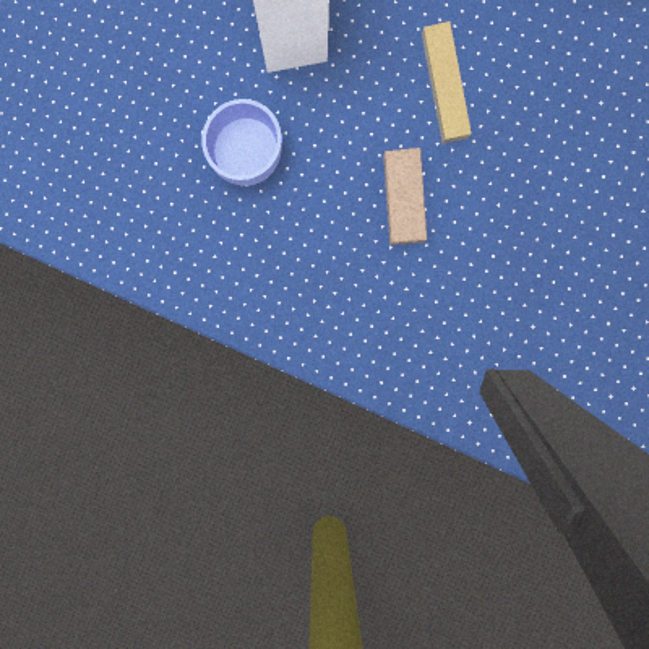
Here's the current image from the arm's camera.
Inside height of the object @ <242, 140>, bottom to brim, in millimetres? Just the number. 19
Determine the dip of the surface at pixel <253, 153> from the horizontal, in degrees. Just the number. 0
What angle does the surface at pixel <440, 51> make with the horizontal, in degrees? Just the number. 0
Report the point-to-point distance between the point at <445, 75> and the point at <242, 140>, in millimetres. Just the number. 152
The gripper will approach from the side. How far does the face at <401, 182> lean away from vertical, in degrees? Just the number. 90
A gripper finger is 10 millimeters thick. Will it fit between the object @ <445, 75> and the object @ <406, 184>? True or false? true
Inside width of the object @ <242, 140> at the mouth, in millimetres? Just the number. 51
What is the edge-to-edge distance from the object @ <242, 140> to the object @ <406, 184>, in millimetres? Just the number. 74
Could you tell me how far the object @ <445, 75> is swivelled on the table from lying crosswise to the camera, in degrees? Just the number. 79
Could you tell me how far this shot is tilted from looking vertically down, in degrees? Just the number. 2
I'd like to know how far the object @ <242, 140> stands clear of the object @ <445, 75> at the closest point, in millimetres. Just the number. 115
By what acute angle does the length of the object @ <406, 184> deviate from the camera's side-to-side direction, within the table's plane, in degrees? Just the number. 86
